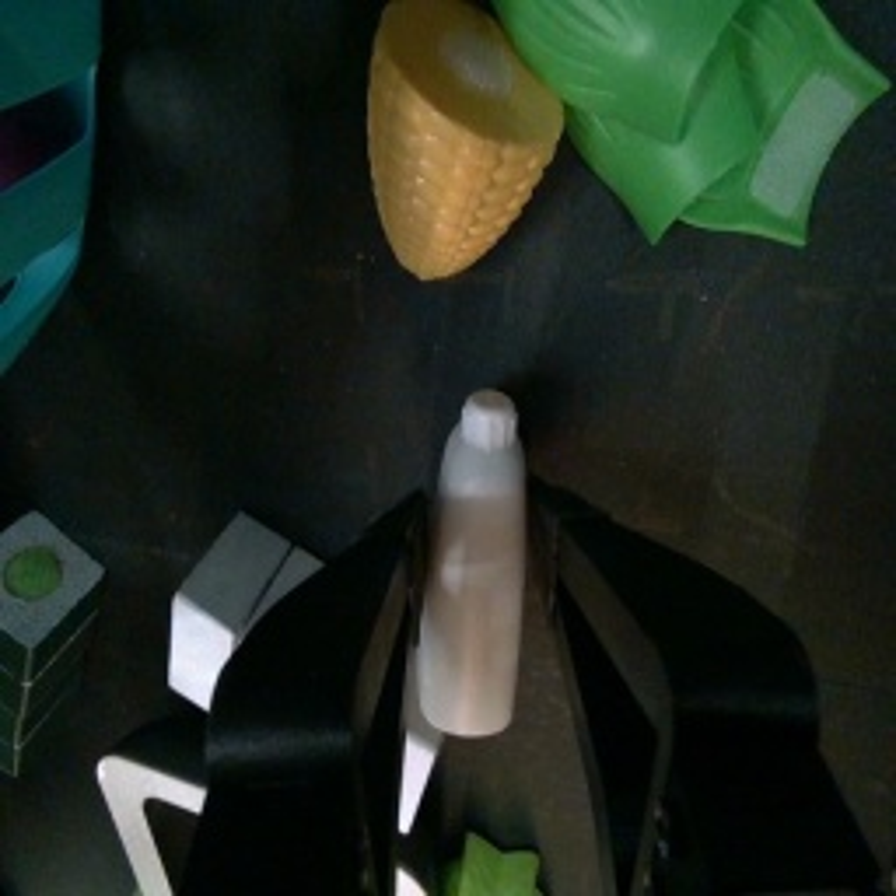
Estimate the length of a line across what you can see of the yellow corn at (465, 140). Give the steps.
True size ≈ 3.8 cm
Endpoints: (369, 140), (558, 140)
Apparent size = 558 - 369 = 189 px
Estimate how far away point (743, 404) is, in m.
0.140
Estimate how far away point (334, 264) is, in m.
0.158
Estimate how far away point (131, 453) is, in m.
0.210
